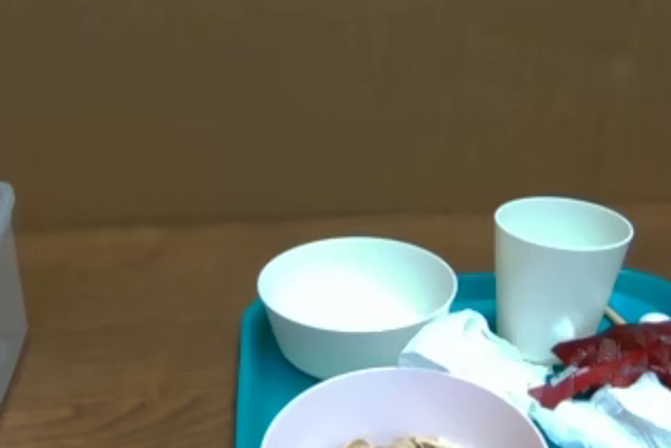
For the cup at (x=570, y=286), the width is 6.3 centimeters.
